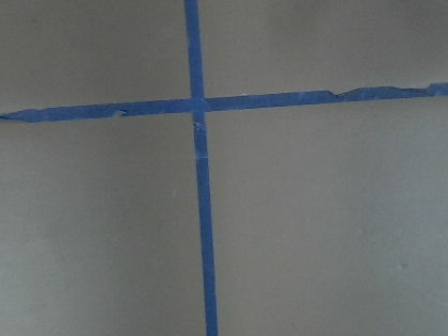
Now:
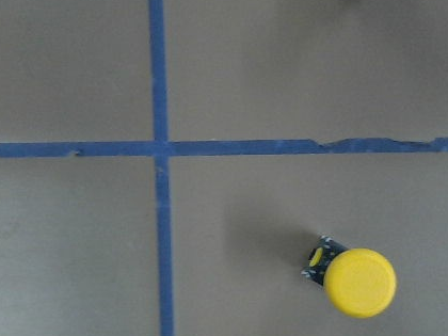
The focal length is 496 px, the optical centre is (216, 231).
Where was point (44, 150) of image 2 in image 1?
[88, 112]
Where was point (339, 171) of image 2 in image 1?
[352, 117]
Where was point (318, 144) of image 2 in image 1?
[334, 94]
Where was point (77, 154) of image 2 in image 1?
[122, 114]
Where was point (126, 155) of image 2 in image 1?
[165, 112]
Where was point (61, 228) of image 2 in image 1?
[110, 183]
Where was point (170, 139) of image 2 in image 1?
[205, 96]
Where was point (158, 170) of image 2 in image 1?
[196, 124]
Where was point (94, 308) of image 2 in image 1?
[144, 253]
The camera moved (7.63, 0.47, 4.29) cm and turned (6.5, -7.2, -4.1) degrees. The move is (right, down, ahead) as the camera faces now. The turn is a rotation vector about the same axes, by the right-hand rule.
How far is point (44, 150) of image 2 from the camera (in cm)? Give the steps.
In image 1: (88, 112)
Lens distortion: small
Corrected for the turn = (88, 112) rotated by (-6.5, 7.2, 4.1) degrees = (161, 166)
Shift in x = 161 - 44 = 117 px
Pixels from centre = 161 - 216 = -55 px
Depth = (focal length * move right - pixels from centre * move ahead) / shift = (496 * 7.63 - (-55) * 4.29) / 117 = (3784.48 - (-235.95)) / 117 = 4020.43 / 117 = 34.4 cm
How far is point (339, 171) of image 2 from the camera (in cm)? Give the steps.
In image 1: (352, 117)
Lens distortion: small
Corrected for the turn = (352, 117) rotated by (-6.5, 7.2, 4.1) degrees = (425, 184)
Shift in x = 425 - 339 = 86 px
Pixels from centre = 425 - 216 = 209 px
Depth = (focal length * move right - pixels from centre * move ahead) / shift = (496 * 7.63 - 209 * 4.29) / 86 = (3784.48 - 896.61) / 86 = 2887.87 / 86 = 33.6 cm
